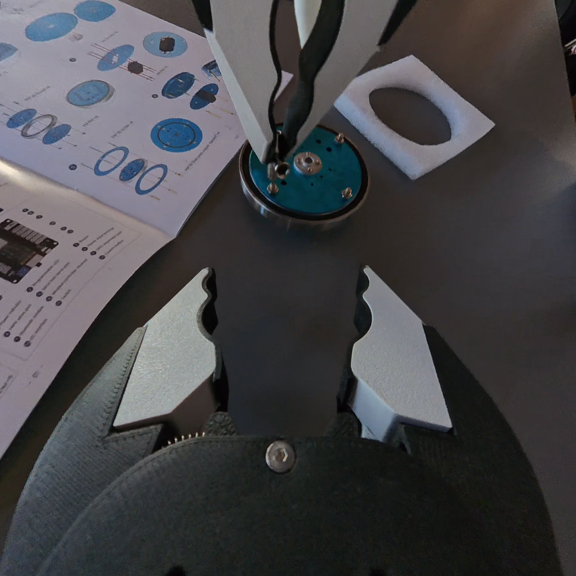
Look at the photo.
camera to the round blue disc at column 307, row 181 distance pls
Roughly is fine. 0.17 metres
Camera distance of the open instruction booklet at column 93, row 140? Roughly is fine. 0.18 metres
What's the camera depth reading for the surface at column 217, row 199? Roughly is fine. 0.18 metres
